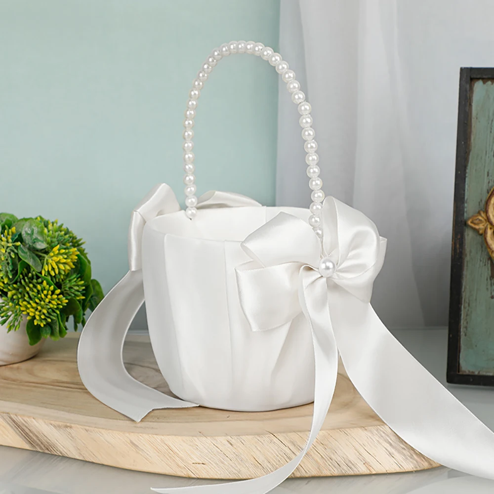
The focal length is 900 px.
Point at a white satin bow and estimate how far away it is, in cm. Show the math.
Pixel: (124, 310)
Endpoints: (102, 401), (174, 193)
Size in the image = √((174 − 102)² + (401 − 193)²) = 220 px
Physical size ≈ 15.7 cm
Depth = focal length × physical size / size in the image = 900 × 15.7 / 220 = 64.2 cm
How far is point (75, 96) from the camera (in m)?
0.798
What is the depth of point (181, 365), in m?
0.574
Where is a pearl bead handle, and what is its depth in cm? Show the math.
Pixel: (296, 99)
Endpoints: (211, 53), (321, 236)
Size in the image = √((321 − 211)² + (236 − 53)²) = 214 px
Physical size ≈ 13.6 cm
Depth = focal length × physical size / size in the image = 900 × 13.6 / 214 = 57.2 cm
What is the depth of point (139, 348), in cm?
71.7
